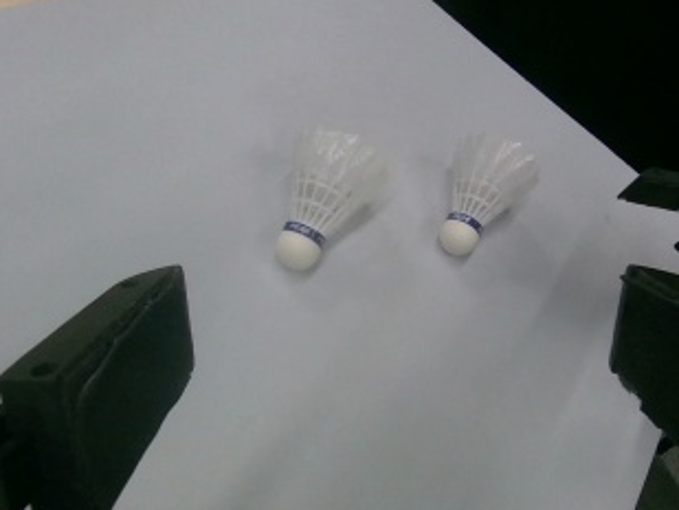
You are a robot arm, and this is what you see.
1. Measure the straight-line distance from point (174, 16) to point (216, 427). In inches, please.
11.6 inches
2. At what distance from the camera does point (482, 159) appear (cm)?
31.9 centimeters
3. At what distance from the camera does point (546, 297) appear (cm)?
33.5 centimeters
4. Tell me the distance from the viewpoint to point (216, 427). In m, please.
0.230 meters
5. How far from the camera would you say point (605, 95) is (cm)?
64.3 centimeters
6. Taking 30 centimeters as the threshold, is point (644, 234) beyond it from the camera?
yep
